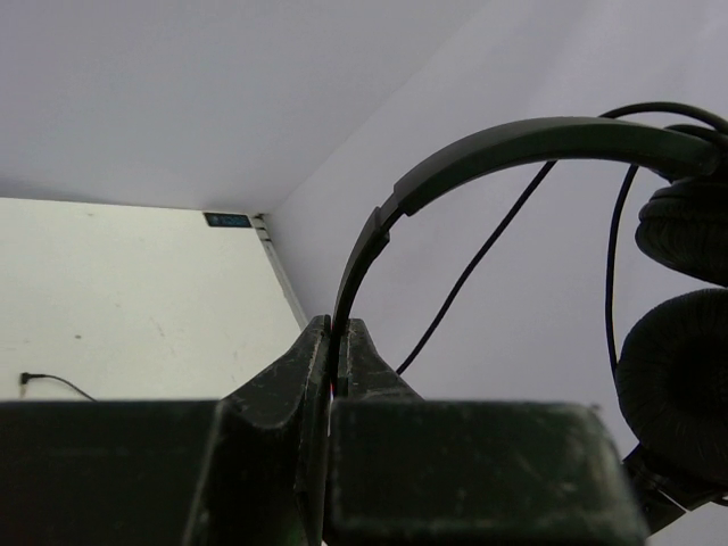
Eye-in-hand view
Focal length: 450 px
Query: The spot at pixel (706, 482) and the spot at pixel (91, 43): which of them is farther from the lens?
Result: The spot at pixel (91, 43)
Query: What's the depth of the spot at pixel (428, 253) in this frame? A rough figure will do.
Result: 79 cm
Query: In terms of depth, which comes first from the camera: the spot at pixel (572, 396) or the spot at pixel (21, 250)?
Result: The spot at pixel (21, 250)
